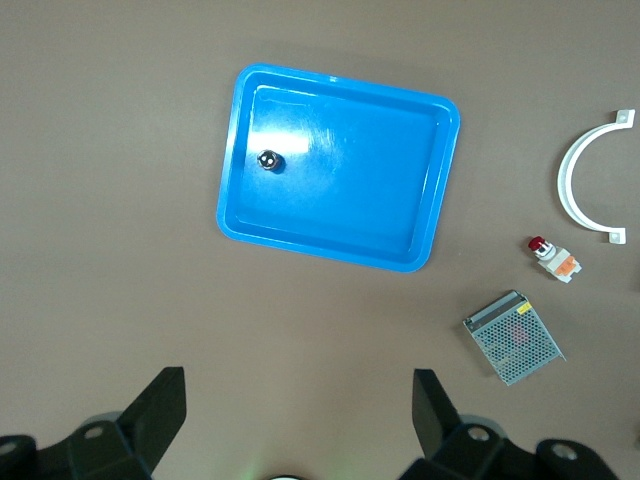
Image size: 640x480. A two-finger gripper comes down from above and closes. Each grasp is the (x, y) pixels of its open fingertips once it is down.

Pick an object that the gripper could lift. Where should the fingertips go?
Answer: [[535, 271], [562, 242]]

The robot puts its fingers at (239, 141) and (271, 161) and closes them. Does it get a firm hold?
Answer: No

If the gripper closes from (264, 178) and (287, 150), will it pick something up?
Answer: Yes

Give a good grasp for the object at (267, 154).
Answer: [[266, 176], [275, 145]]

